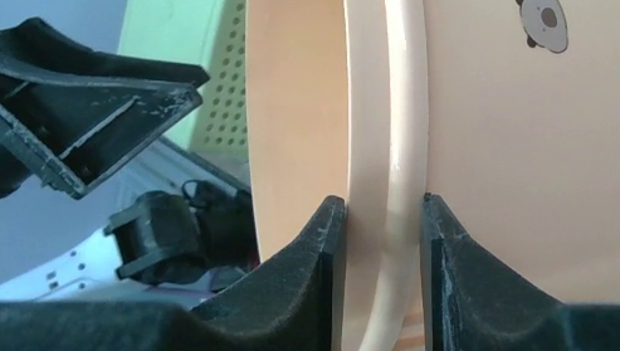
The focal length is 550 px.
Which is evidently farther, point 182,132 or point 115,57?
point 182,132

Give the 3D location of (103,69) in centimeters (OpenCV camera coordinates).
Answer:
(-13.6, -7.2, 38.7)

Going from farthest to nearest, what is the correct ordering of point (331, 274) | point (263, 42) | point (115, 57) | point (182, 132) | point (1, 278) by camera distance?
point (1, 278)
point (182, 132)
point (115, 57)
point (263, 42)
point (331, 274)

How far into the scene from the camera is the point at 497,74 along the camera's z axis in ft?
0.45

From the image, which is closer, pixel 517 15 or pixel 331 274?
pixel 331 274

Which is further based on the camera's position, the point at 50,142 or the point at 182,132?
the point at 182,132

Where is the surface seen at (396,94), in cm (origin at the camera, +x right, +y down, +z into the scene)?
(2.1, -2.0, 13.0)

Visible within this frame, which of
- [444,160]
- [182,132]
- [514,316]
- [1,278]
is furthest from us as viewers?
[1,278]

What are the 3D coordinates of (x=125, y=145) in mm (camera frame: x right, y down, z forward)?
(-101, -17, 321)

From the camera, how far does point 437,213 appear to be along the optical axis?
0.12 metres

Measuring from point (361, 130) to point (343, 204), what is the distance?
0.02m

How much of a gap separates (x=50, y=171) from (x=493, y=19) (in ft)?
0.83

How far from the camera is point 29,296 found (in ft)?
1.83

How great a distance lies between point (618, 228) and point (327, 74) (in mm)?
148

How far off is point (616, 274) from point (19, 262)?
0.83 meters

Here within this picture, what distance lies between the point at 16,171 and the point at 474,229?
29.6 cm

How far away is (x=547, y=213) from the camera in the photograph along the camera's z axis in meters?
0.15

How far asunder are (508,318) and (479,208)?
78mm

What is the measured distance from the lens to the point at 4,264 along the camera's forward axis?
81.7 cm

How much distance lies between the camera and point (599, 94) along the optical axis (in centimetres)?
14.9

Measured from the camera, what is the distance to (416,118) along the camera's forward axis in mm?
129

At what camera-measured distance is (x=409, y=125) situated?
5.11 inches

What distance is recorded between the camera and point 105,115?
314 millimetres
